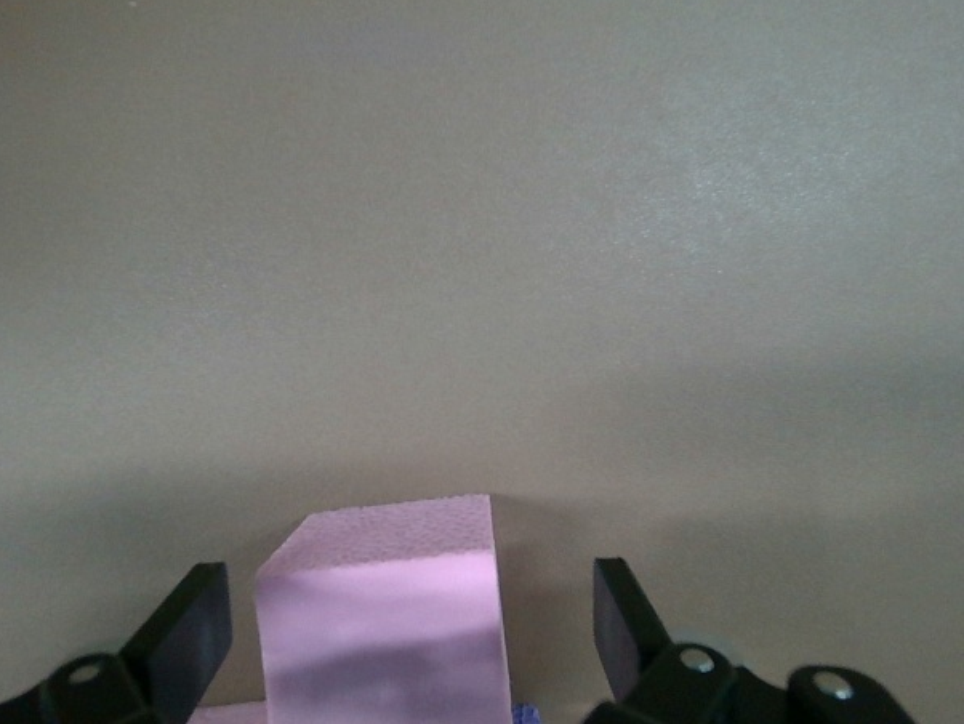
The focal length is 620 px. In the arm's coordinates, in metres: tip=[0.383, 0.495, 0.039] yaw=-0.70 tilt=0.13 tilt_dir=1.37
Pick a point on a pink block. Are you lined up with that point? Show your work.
Pink block: at (380, 598)
Spot straight below the gripper: (414, 567)
Error right in the picture ≈ -0.006 m
Error up in the picture ≈ 0.000 m
Picture right, in the arm's axes = (cos(yaw), sin(yaw)) = (cos(-0.70), sin(-0.70)) = (0.765, -0.644)
Picture up, in the arm's axes = (-sin(yaw), cos(yaw)) = (0.644, 0.765)
Move = error right · picture right + error up · picture up = -0.006 · (0.765, -0.644) + 0.000 · (0.644, 0.765) = (-0.005, 0.004) m
New position = tip + move = (0.383, 0.495) + (-0.005, 0.004) = (0.378, 0.499) m
Length of the move = √((-0.005)² + 0.004²) = 0.006 m
Lined up (within 0.02 m)? 0.006 < 0.02, so yes
